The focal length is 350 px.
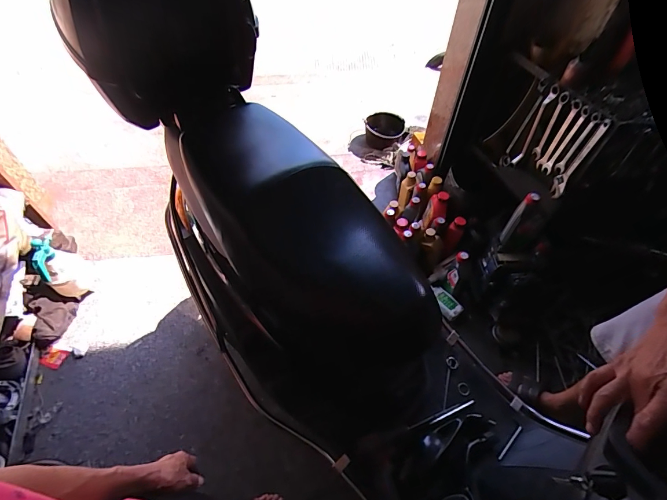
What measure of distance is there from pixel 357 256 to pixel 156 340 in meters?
1.082

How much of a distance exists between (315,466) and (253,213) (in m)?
0.850

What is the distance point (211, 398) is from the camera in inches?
48.97

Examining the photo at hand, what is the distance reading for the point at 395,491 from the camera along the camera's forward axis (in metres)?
0.829

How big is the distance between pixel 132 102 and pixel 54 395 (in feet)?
3.754

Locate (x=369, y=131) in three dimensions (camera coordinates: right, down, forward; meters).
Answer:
(0.227, -0.757, 2.242)

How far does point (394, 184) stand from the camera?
1960 mm

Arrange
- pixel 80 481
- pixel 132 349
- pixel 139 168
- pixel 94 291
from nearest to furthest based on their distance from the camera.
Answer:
pixel 80 481
pixel 132 349
pixel 94 291
pixel 139 168

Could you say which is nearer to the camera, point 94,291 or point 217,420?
point 217,420

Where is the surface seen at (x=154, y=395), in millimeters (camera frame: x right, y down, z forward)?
(-644, 525, 1271)

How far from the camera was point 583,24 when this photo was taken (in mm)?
1195

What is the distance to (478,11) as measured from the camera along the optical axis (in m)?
1.305

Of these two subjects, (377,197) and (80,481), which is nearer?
(80,481)

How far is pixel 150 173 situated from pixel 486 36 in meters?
1.882

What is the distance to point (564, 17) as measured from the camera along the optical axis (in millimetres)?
1203

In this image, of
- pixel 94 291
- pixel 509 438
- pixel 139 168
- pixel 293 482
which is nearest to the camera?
pixel 509 438

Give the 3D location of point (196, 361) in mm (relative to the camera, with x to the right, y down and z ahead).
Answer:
(-525, 428, 1352)

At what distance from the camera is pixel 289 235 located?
2.428 feet

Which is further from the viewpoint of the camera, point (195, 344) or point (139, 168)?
point (139, 168)

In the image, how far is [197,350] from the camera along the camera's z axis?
1.379m

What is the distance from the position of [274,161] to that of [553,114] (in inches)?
39.16

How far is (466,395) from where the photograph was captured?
980mm

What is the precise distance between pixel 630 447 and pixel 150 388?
1.367m
